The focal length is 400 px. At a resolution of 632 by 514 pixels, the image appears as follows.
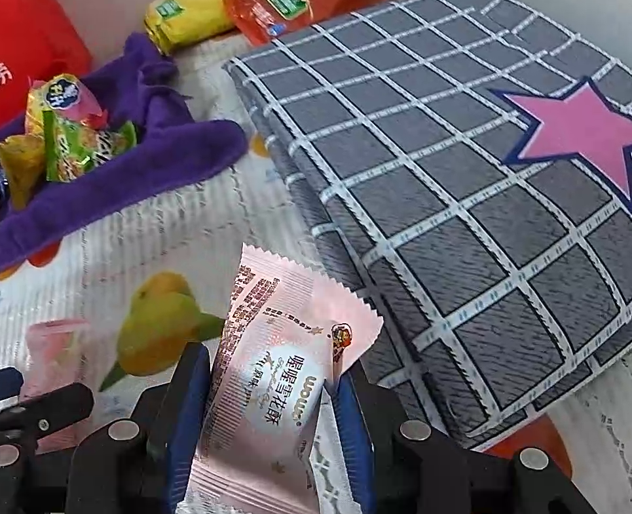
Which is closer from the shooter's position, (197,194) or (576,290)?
(576,290)

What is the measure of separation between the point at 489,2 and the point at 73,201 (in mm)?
390

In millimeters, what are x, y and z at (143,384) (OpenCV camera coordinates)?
(-87, 66, 186)

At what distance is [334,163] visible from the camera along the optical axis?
0.206 metres

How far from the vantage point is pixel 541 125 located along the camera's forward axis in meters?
0.202

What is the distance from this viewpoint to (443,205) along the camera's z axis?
17.9 cm

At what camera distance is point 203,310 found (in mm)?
209

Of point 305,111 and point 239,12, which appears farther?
point 239,12

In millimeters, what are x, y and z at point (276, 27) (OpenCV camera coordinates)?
(-32, -213, 332)

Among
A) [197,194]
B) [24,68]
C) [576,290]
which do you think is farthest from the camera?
[24,68]

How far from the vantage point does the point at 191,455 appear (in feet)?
0.264

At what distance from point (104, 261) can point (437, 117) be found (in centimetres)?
23.2

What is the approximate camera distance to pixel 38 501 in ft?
0.182

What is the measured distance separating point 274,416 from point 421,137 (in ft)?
0.561

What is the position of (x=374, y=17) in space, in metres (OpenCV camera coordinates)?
(0.056, -0.207, 0.305)

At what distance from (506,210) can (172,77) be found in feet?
1.152

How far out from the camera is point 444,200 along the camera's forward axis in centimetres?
18.1

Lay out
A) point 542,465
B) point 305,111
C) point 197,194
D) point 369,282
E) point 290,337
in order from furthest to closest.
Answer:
point 197,194, point 305,111, point 369,282, point 290,337, point 542,465

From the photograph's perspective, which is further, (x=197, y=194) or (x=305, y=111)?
(x=197, y=194)

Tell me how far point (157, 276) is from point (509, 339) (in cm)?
19.1

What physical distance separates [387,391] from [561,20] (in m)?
0.423

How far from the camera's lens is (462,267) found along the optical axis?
159 mm

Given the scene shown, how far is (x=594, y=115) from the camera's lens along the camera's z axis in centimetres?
19.7
